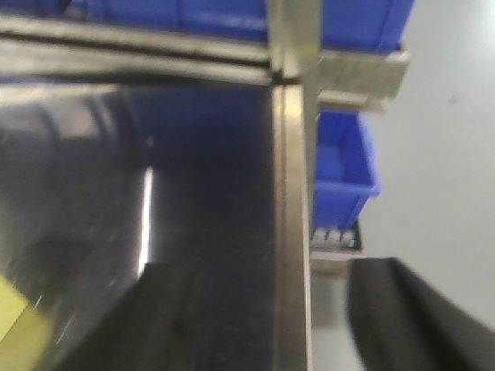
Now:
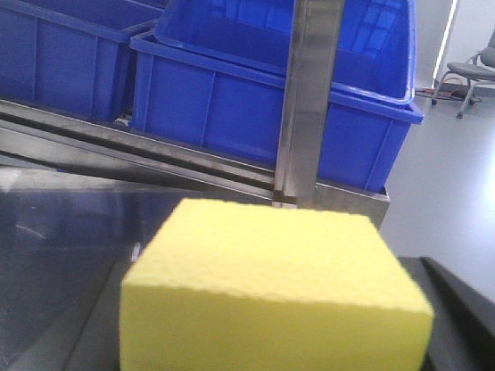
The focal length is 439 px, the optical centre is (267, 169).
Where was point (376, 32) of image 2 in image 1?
out of view
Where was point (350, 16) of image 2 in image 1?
out of view
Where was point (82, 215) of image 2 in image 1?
[59, 142]
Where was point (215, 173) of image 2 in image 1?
[199, 58]
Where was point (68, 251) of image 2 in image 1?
[53, 195]
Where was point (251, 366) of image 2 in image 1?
out of view
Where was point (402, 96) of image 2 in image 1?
out of view
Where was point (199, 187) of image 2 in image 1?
[185, 79]
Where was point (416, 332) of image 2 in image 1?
out of view
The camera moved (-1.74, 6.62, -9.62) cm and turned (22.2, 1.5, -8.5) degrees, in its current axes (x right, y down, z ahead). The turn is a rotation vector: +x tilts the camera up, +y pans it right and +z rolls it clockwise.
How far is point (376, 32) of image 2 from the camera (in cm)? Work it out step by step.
In image 1: out of view, so can't triangulate
Depth by eye ≈ 93.7 cm
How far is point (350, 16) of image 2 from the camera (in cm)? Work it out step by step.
In image 1: out of view, so can't triangulate
Depth by eye ≈ 92.3 cm
